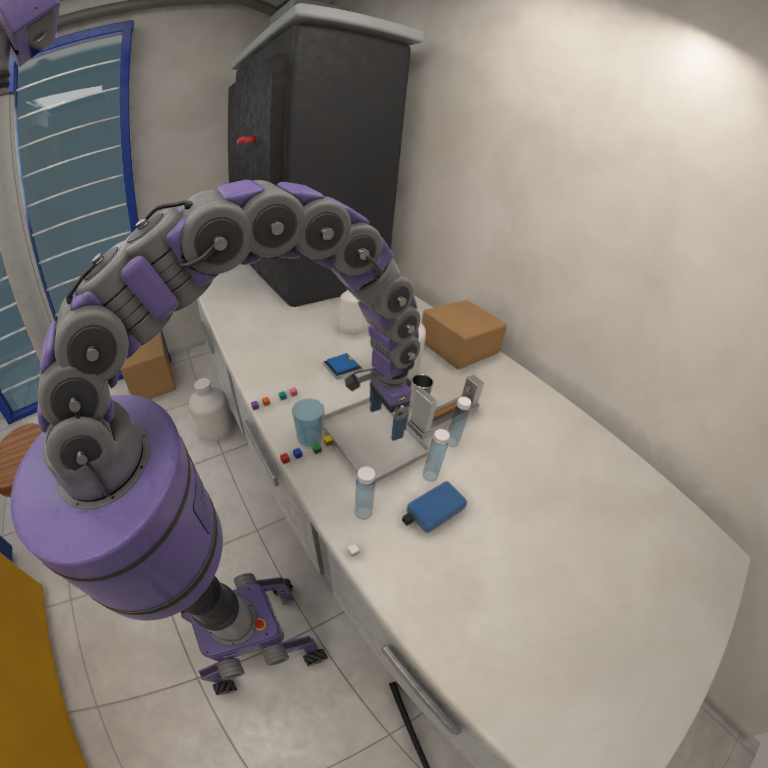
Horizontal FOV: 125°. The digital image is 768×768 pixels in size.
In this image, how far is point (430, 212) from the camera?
1.669m

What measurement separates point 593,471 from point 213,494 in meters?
1.869

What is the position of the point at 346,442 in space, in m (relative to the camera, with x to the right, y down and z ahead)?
(-0.110, 0.171, 1.013)

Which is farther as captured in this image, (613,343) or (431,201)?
(431,201)

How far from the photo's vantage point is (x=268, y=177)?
126.8 cm

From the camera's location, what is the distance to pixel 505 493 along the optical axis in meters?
0.911

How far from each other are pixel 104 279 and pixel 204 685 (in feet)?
5.381

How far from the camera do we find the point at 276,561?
152.8 centimetres

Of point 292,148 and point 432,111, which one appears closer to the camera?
point 292,148

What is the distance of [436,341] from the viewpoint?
139.8 cm

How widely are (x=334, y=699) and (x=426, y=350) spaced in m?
1.553

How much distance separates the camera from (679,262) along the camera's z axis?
801mm

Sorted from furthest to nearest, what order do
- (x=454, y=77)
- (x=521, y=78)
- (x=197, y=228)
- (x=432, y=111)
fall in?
(x=432, y=111)
(x=454, y=77)
(x=521, y=78)
(x=197, y=228)

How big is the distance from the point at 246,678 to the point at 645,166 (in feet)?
8.061

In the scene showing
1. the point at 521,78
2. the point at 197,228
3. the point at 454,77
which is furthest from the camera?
the point at 454,77

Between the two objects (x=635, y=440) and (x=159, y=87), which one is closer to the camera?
(x=635, y=440)

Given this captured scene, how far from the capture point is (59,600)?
1028mm

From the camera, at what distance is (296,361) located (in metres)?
1.310

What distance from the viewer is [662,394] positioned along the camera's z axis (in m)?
0.987

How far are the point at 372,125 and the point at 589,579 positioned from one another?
1870 millimetres

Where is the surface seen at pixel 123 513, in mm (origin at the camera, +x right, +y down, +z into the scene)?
(-344, 171, 352)

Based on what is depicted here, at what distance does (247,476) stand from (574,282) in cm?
193.7

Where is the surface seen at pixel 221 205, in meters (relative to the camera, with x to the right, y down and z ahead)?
(-0.175, -0.192, 0.317)
